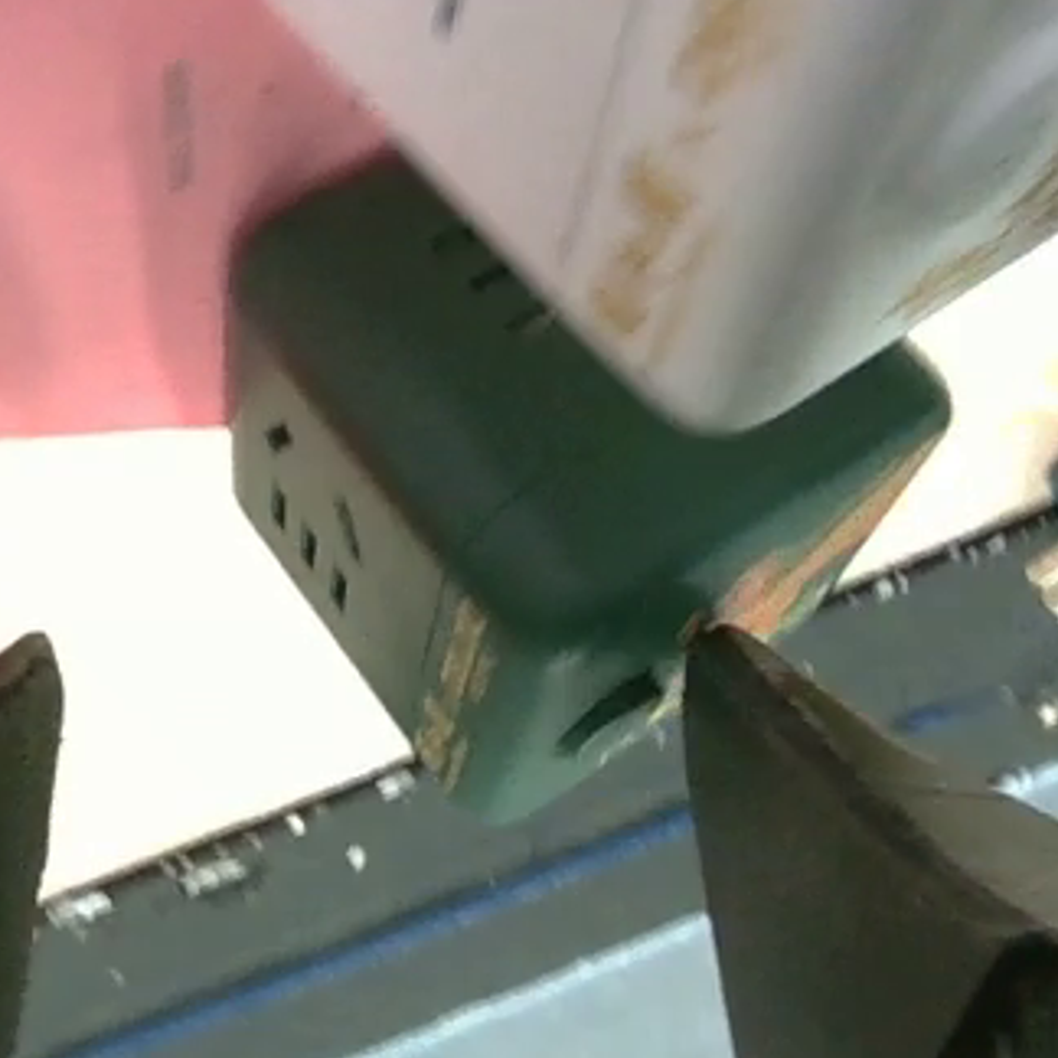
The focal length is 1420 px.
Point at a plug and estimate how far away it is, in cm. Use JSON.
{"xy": [517, 533], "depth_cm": 13.1}
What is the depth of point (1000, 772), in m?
0.405
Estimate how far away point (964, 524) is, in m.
0.325
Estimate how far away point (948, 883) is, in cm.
8.4
